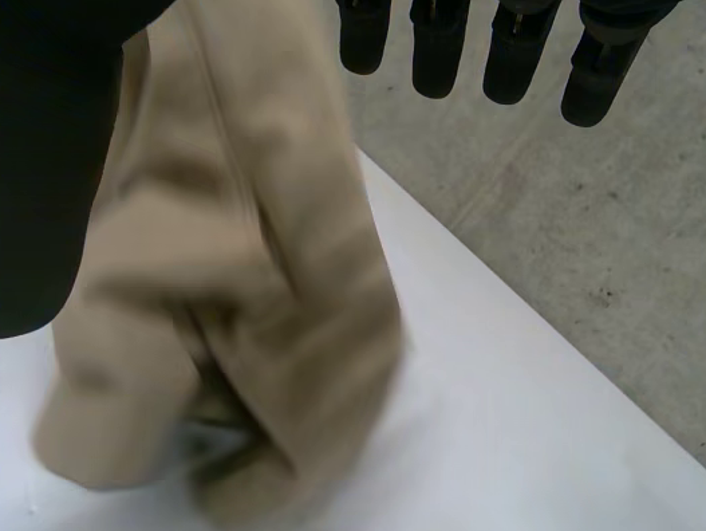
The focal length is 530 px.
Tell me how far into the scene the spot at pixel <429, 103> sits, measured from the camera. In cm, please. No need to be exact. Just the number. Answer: 76
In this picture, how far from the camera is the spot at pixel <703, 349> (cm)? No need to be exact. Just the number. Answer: 59
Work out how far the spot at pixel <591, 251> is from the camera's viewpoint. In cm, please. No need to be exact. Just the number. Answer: 65
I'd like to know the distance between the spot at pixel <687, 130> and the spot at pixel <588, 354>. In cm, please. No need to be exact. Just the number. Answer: 28
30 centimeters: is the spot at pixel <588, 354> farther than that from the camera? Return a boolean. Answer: True
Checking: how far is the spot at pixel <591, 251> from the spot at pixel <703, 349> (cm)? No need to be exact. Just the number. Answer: 16
